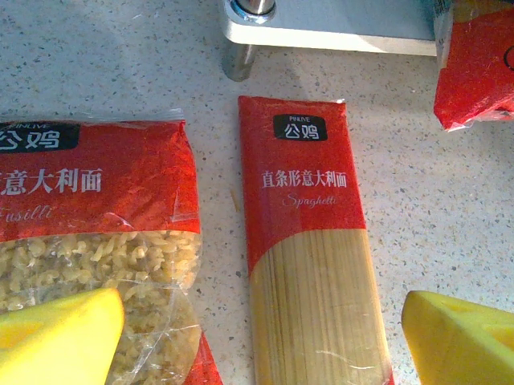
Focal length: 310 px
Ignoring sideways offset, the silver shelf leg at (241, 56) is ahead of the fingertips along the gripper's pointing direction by 18.6 cm.
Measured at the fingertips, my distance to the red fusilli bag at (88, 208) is 10.5 cm.
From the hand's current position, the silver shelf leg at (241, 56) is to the left.
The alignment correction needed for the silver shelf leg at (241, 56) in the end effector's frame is 1.6 cm to the left and 5.7 cm up.
